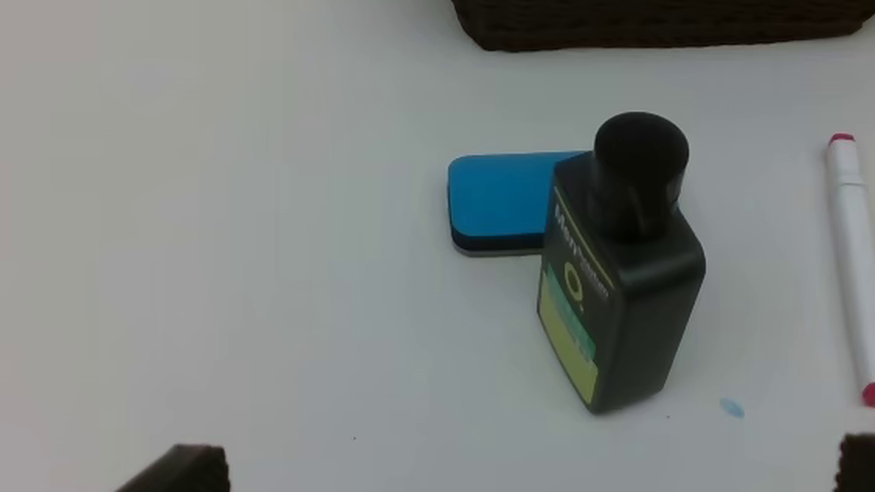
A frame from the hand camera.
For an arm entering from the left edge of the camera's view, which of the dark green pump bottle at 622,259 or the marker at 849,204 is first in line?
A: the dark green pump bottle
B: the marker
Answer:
A: the dark green pump bottle
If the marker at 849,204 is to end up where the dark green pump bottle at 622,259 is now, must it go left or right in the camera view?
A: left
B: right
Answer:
A: left
